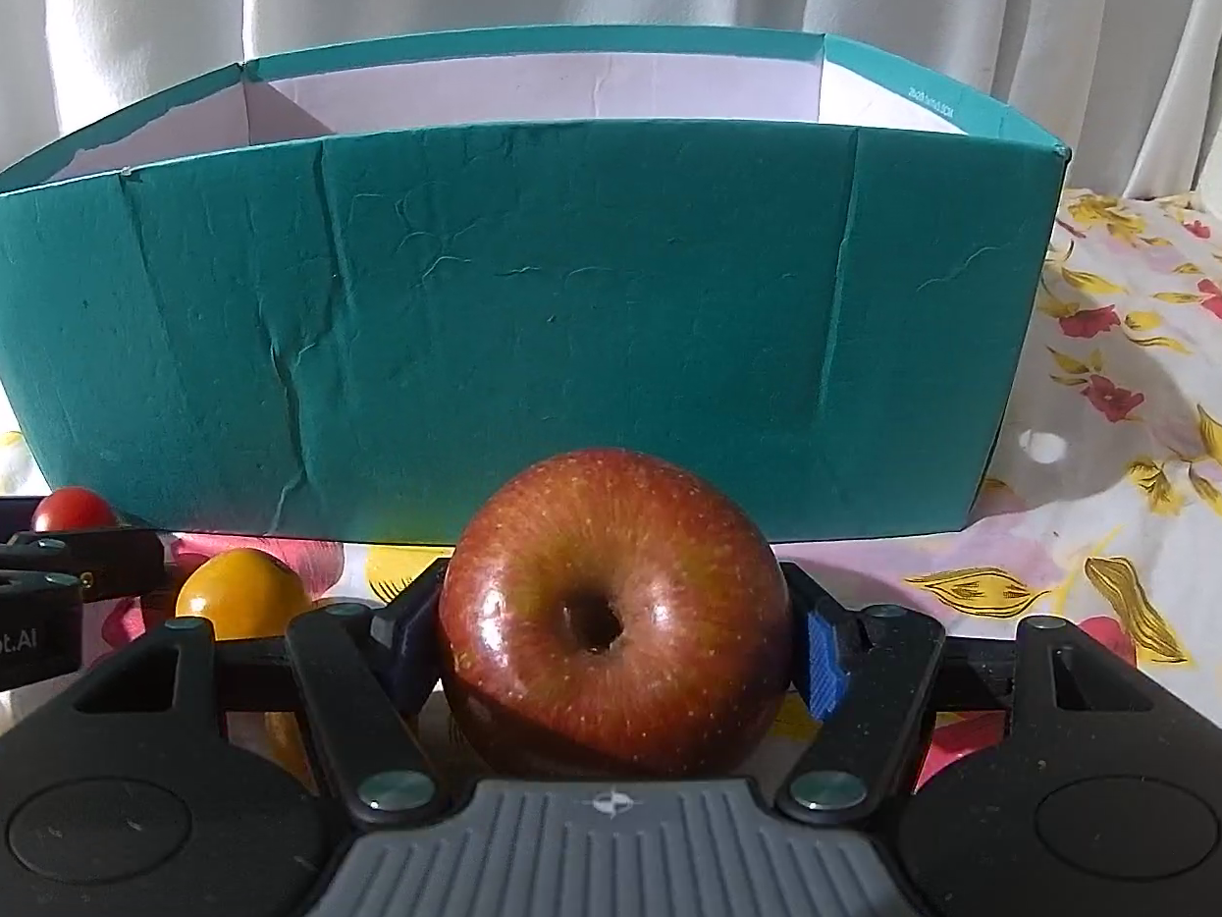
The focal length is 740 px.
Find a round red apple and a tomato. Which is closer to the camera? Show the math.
Round red apple: pixel (615, 627), depth ≈ 10.6 cm
Tomato: pixel (71, 508), depth ≈ 15.7 cm
Compare the depths: 10.6 < 15.7
Answer: round red apple
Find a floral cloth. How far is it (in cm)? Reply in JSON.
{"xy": [1189, 481], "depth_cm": 20.0}
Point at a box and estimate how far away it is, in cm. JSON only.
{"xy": [316, 290], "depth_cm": 14.3}
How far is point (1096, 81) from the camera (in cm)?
42.7
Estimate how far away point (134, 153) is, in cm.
22.9
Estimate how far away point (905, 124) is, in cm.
23.4
